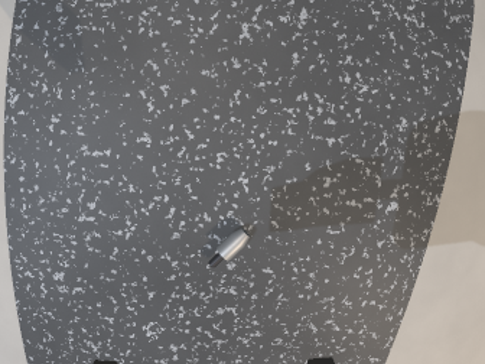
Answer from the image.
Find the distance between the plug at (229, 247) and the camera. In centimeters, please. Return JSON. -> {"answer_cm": 23.1}
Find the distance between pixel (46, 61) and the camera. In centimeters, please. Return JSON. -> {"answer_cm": 20.3}
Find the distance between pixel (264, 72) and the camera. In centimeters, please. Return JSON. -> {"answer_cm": 21.9}
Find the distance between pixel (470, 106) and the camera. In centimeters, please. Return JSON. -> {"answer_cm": 23.6}
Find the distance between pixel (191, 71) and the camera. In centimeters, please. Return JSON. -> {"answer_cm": 21.5}
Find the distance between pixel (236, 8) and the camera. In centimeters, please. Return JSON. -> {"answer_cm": 20.8}
